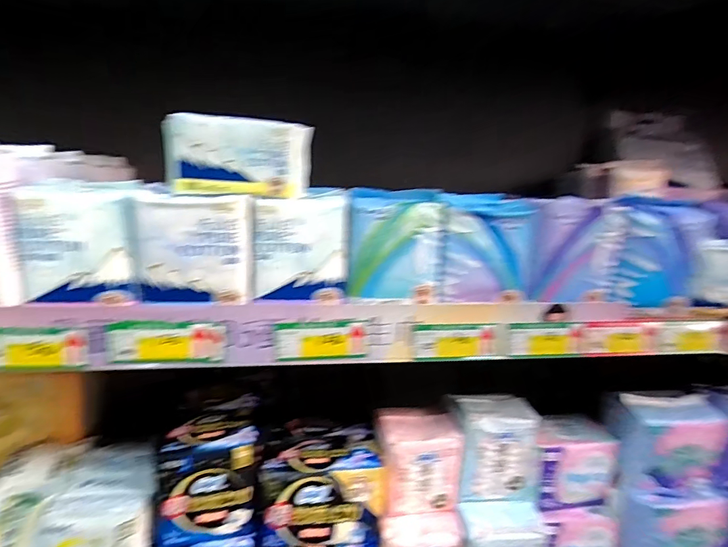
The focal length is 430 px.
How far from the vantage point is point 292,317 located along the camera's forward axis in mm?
410

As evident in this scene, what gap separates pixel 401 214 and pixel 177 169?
0.689 ft

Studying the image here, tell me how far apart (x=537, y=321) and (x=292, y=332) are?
0.252m

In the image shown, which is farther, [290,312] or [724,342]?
[724,342]

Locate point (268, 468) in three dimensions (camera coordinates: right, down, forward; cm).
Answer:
(-11.1, 22.6, 50.2)

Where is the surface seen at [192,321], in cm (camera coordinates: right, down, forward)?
(-15.6, 4.4, 39.3)

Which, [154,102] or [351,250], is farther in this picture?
[154,102]

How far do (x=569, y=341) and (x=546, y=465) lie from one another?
197 mm

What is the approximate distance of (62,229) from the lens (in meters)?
0.367

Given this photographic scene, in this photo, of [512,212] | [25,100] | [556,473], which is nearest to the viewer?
[512,212]

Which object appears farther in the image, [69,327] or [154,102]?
[154,102]

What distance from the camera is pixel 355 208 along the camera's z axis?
41.3cm

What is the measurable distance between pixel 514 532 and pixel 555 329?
0.859 ft

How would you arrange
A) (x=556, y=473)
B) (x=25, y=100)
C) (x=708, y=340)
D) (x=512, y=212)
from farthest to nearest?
(x=25, y=100) → (x=556, y=473) → (x=708, y=340) → (x=512, y=212)

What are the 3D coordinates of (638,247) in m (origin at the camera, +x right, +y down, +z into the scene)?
(0.290, -0.027, 0.455)

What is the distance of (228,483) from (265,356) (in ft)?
0.564

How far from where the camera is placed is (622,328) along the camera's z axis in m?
0.465

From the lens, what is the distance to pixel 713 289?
494 millimetres

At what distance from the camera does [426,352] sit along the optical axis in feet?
1.424

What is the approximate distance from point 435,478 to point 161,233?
0.424 meters

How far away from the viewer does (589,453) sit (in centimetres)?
56.5

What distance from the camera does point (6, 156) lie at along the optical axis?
368 millimetres

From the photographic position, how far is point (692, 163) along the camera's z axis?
26.97 inches
